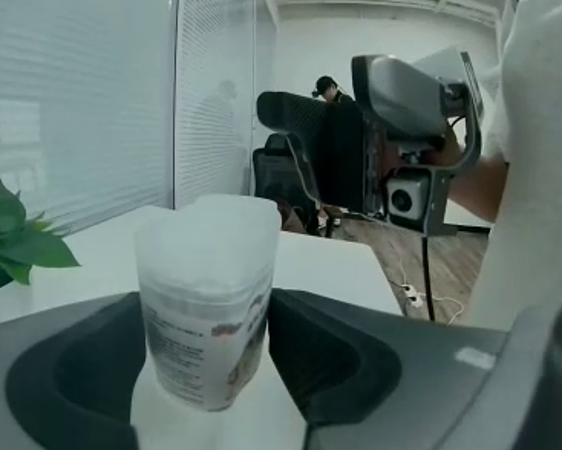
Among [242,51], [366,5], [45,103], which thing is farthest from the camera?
[366,5]

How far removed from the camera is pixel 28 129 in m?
0.220

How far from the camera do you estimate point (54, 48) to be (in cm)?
20.8

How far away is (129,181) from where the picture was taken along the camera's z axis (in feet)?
1.734

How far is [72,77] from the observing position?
27.2cm

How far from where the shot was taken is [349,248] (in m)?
0.519

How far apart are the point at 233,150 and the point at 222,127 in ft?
0.762

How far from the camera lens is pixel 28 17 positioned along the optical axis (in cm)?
13.1

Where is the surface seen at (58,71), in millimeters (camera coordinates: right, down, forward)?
(-405, -284, 238)

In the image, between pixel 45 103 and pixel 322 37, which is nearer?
pixel 45 103

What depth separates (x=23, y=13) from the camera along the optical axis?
0.389 feet

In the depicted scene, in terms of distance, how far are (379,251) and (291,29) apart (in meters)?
2.704

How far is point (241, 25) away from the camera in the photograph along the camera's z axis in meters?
1.071

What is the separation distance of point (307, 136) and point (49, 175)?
47.4cm

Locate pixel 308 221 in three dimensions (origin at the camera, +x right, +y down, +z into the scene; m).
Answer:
(0.179, -0.023, 1.548)

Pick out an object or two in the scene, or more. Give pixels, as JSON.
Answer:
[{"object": "tub", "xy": [209, 293]}]

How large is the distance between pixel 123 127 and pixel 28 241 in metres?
0.468

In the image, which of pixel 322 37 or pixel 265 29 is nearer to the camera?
pixel 265 29
